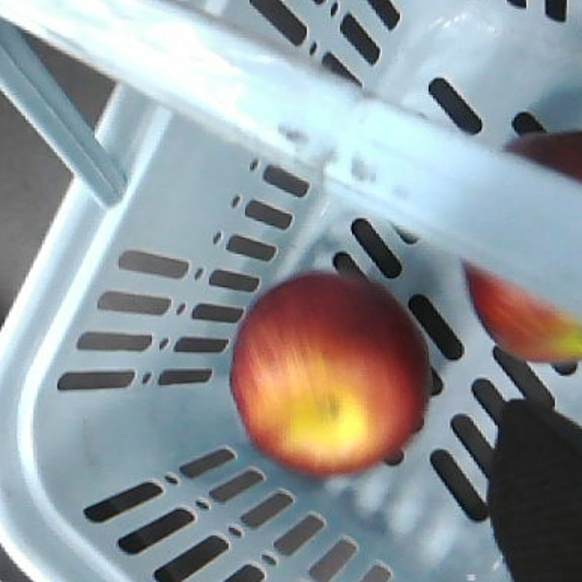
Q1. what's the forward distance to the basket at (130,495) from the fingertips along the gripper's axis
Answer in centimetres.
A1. 12.8

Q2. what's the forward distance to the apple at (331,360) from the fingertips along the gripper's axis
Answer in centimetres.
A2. 13.7

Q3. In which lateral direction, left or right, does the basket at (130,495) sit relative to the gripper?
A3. left

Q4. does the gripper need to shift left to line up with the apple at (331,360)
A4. no

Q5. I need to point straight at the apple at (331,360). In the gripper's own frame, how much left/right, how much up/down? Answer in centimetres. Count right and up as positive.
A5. 3.6, -5.5

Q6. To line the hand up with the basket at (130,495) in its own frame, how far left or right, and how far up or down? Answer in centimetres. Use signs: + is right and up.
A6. -3.8, -10.7

